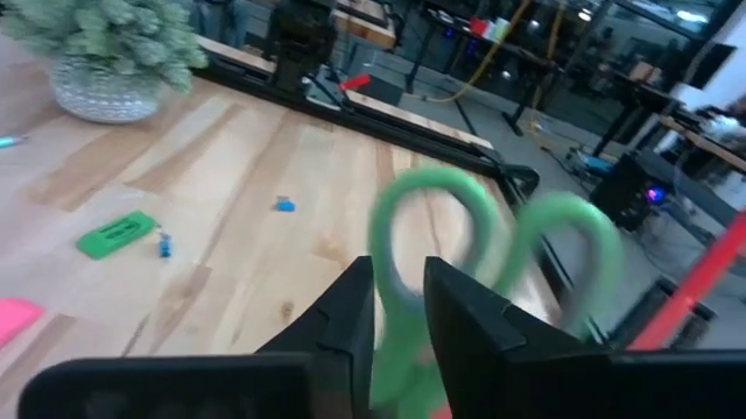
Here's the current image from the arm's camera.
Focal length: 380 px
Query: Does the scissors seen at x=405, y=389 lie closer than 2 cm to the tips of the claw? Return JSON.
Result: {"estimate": false}
